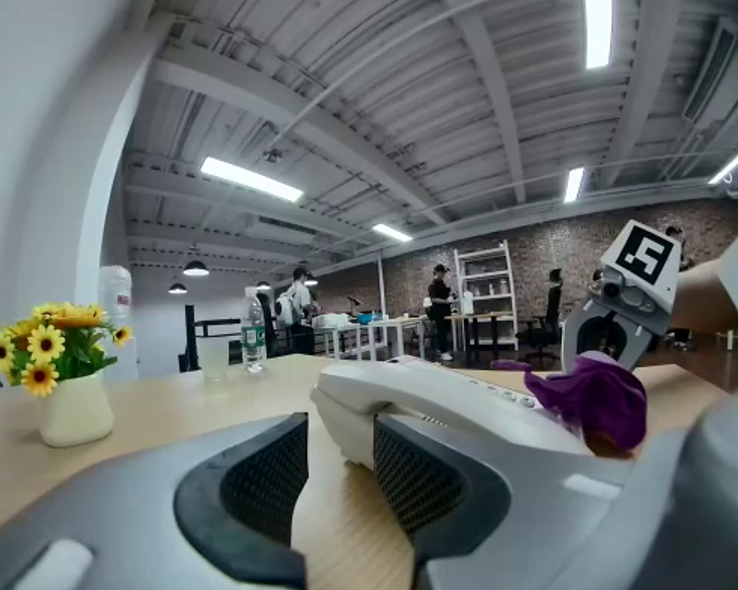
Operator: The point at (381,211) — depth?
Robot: It's roughly 13.5 feet from the lens.
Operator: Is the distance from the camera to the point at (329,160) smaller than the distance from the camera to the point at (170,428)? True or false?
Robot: False
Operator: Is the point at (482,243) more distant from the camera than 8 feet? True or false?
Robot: True
